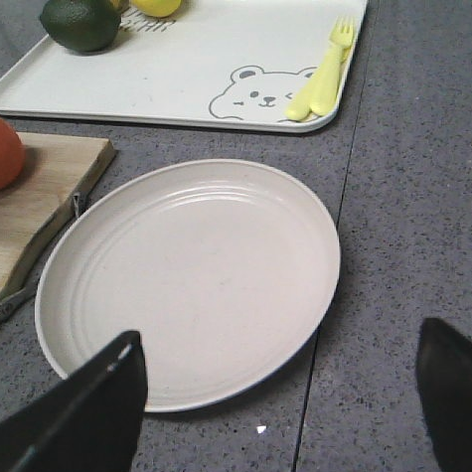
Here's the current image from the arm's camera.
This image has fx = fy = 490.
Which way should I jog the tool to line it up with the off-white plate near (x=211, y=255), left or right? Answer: left
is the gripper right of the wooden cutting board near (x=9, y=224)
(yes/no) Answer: Yes
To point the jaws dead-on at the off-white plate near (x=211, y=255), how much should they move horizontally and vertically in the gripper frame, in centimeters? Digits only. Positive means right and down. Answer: (-5.2, 7.2)
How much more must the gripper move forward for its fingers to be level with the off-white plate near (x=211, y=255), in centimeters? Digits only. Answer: 22.4
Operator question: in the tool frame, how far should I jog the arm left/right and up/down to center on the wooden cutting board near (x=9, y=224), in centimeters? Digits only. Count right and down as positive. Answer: (-21.2, 6.1)
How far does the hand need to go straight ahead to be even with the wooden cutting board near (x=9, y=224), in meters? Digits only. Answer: 0.259
